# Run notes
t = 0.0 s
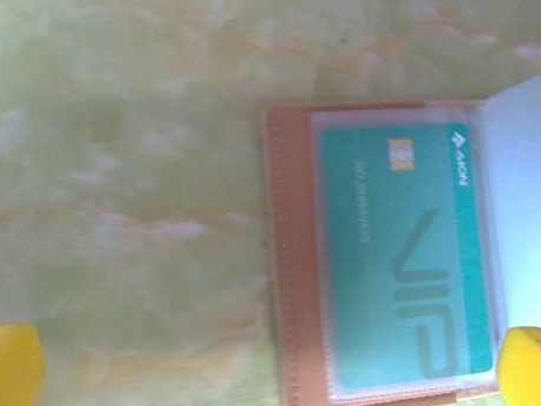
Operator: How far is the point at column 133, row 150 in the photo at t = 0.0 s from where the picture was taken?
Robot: 6.0 inches
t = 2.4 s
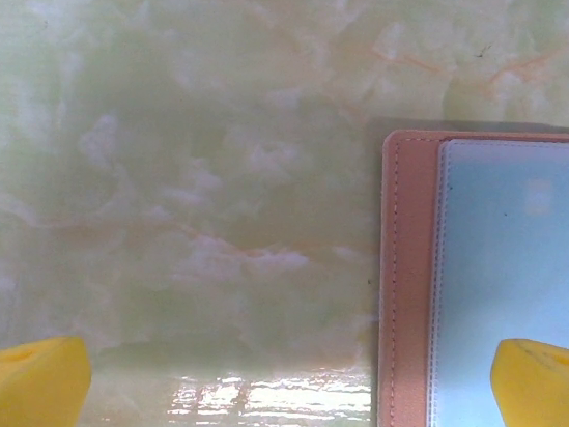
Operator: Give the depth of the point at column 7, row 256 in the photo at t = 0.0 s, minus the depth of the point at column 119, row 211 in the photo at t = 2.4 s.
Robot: 1.0 inches
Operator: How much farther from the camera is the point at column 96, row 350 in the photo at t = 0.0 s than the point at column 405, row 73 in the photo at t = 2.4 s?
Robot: 0.8 inches
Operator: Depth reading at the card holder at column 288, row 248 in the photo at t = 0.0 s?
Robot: 6.1 inches
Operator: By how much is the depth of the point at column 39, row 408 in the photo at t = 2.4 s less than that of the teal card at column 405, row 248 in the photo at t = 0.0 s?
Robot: 3.1 inches
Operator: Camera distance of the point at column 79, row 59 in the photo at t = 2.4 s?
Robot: 4.6 inches
